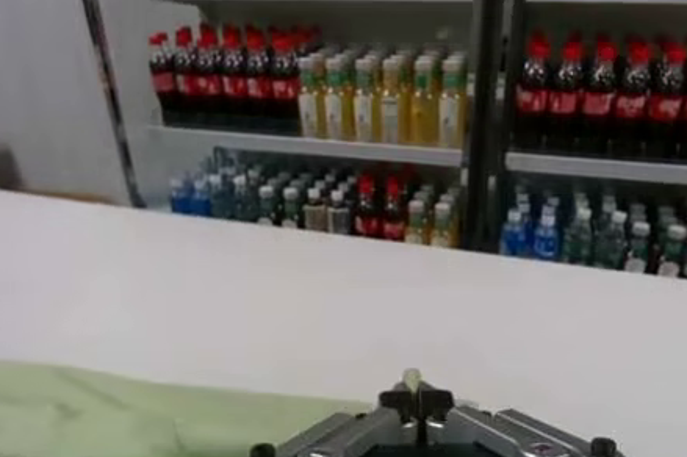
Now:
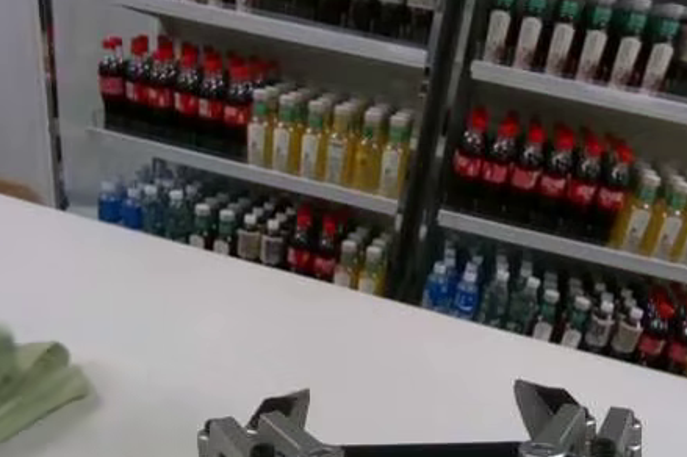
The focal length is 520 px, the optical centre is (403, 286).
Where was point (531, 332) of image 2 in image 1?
[622, 270]
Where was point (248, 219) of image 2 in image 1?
[311, 194]
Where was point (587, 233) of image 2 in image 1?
[676, 154]
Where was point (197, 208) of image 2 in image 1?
[262, 191]
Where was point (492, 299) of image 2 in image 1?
[574, 241]
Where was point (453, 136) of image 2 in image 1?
[512, 71]
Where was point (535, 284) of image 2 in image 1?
[622, 218]
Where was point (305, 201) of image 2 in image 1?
[366, 166]
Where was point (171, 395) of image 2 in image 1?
[255, 377]
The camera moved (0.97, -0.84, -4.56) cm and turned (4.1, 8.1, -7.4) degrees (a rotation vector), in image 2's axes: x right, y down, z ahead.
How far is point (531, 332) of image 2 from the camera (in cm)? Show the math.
Same point in image 1: (622, 270)
Lens distortion: small
With the camera's turn undone = (622, 270) rotated by (-4.1, -8.1, 7.4) degrees = (538, 330)
Shift in x = 538 − 531 = 7 px, too small to triangulate
Estimated depth ≈ 140.7 cm
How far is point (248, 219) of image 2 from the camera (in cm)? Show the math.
Same point in image 1: (311, 194)
Lens distortion: small
With the camera's turn undone = (311, 194) rotated by (-4.1, -8.1, 7.4) degrees = (245, 213)
Shift in y = 213 − 219 = -6 px, too small to triangulate
Estimated depth ≈ 143.5 cm
